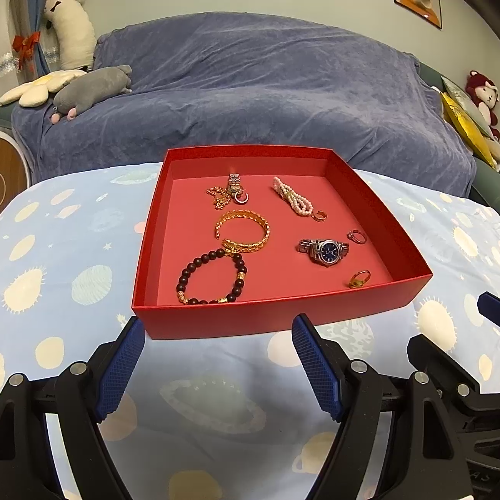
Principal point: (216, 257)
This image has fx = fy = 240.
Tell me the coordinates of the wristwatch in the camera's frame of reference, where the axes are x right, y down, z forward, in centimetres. 10.0, -0.8, 21.1
